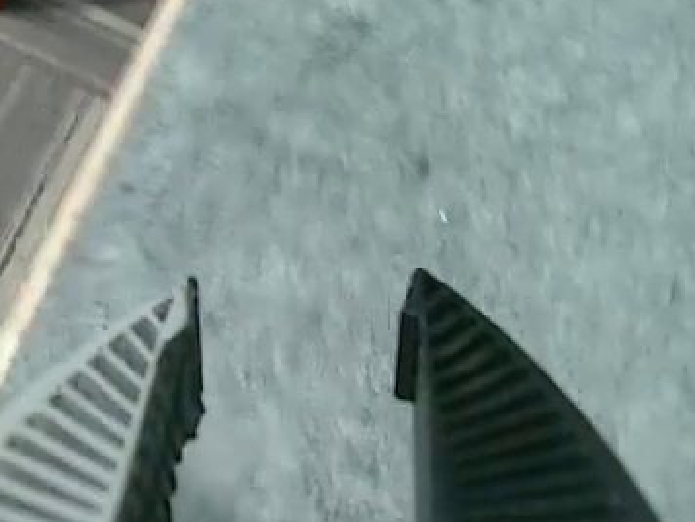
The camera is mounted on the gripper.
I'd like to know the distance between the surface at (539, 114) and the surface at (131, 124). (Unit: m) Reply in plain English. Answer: The distance from the surface at (539, 114) to the surface at (131, 124) is 0.122 m.
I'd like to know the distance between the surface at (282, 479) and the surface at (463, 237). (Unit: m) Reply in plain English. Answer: The distance from the surface at (282, 479) to the surface at (463, 237) is 0.081 m.
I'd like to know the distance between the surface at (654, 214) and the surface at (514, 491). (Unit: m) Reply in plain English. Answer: The distance from the surface at (654, 214) to the surface at (514, 491) is 0.191 m.
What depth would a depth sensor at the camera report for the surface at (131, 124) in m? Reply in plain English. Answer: The surface at (131, 124) is at a depth of 0.206 m.
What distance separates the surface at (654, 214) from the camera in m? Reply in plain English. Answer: The picture puts the surface at (654, 214) at a depth of 0.266 m.
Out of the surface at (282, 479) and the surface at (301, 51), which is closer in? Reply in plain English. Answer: Out of the surface at (282, 479) and the surface at (301, 51), closest to the camera is the surface at (282, 479).
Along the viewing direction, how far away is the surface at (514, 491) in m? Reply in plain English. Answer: Relative to the camera, the surface at (514, 491) sits at a depth of 0.094 m.
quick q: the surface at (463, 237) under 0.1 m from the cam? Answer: No
